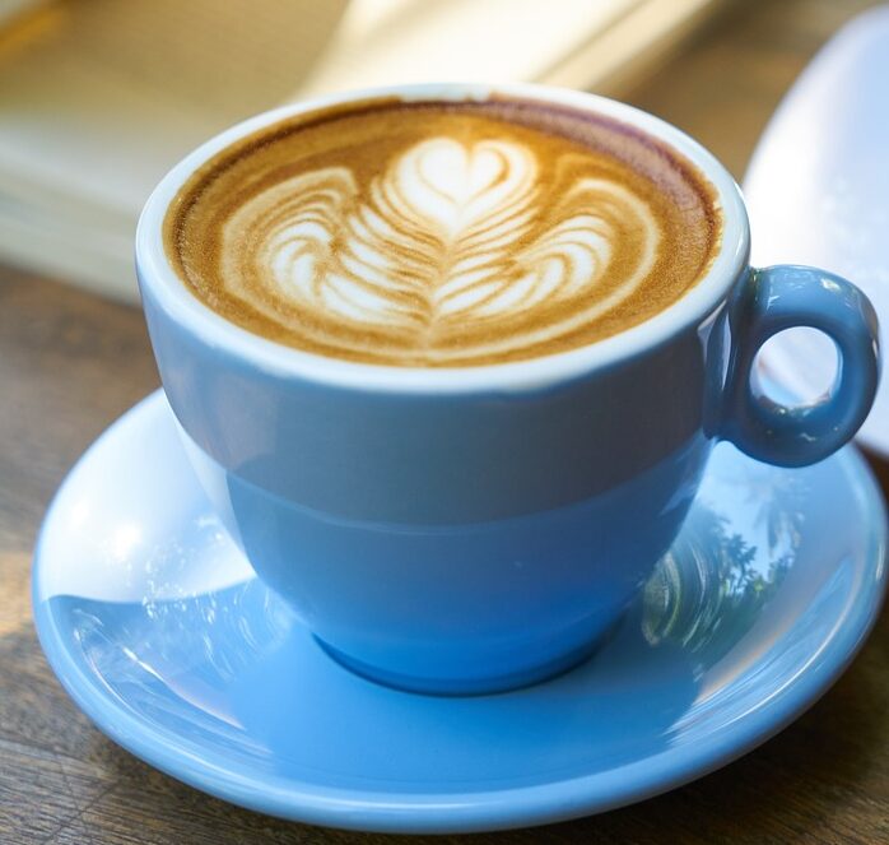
range the cup rim at x=446, y=379 to the brown coffee foam at x=405, y=274: 44 mm
distance camera to the cup rim at x=446, y=379: 310 mm
the brown coffee foam at x=405, y=274 camera depth: 350 mm
closer to camera (the blue ceramic cup at x=488, y=447 vs the point at x=101, y=612): the blue ceramic cup at x=488, y=447
the point at x=718, y=303 depth value: 327 mm
nearest pick (the point at x=698, y=317, the point at x=166, y=527): the point at x=698, y=317
depth reading for the blue saucer at x=447, y=756: 338 mm
